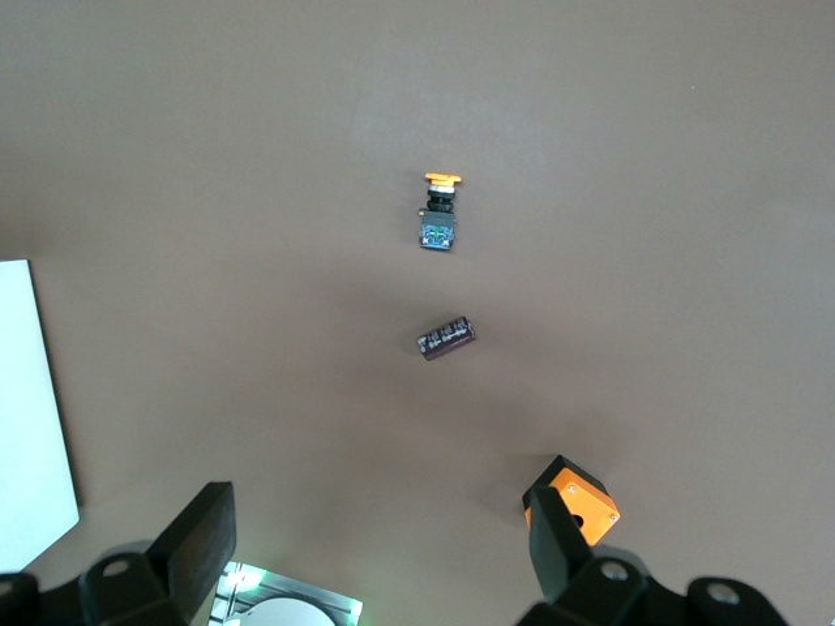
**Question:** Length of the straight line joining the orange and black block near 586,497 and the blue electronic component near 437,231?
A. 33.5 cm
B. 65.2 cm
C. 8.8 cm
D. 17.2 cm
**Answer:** A.

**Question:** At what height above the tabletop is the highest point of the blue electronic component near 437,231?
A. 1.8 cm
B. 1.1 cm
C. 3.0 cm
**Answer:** C.

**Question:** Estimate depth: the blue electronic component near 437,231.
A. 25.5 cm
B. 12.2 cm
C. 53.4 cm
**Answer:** C.

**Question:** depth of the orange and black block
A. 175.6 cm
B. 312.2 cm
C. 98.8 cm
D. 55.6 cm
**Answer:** D.

